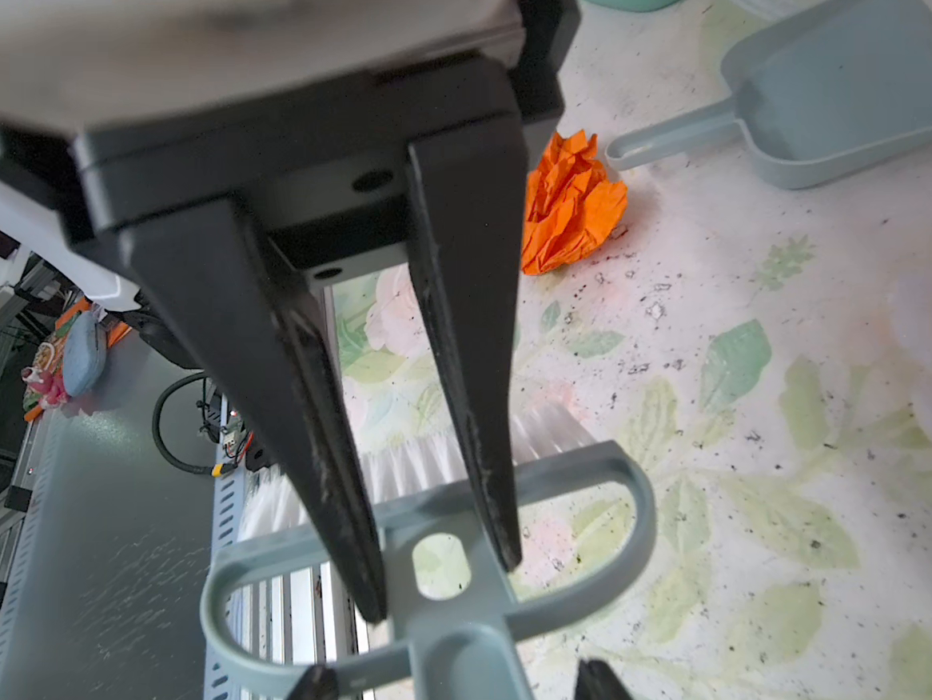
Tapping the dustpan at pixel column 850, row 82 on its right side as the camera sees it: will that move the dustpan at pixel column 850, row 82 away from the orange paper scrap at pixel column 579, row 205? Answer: no
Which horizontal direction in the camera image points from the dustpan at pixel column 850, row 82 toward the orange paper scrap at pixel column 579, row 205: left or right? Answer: left
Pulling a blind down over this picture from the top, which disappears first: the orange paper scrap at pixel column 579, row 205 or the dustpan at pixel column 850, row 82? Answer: the dustpan
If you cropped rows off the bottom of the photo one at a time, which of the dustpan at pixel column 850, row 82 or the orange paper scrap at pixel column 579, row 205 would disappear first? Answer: the orange paper scrap
